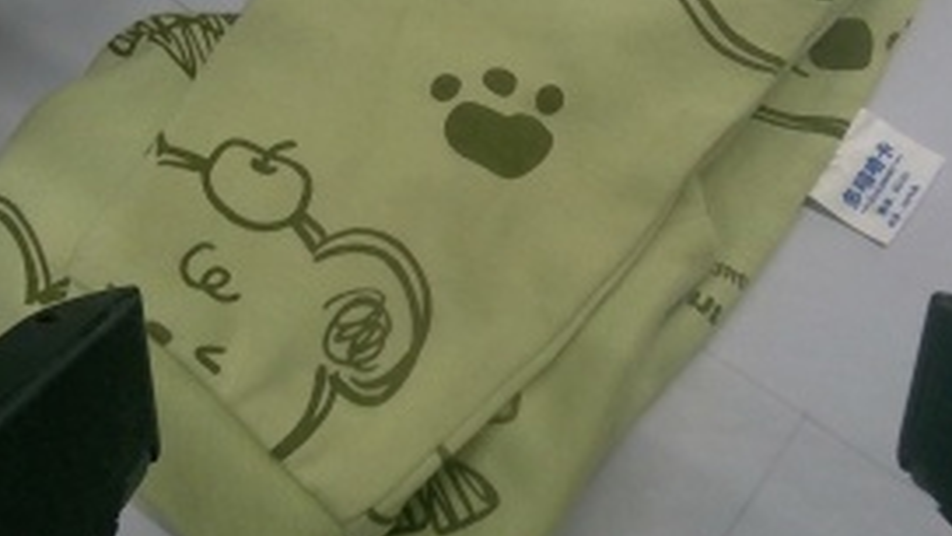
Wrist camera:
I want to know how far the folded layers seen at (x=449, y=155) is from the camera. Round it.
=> 16 cm
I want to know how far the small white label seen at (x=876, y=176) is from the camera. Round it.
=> 17 cm
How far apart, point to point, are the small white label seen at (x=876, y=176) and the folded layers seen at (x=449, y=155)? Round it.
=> 10 cm
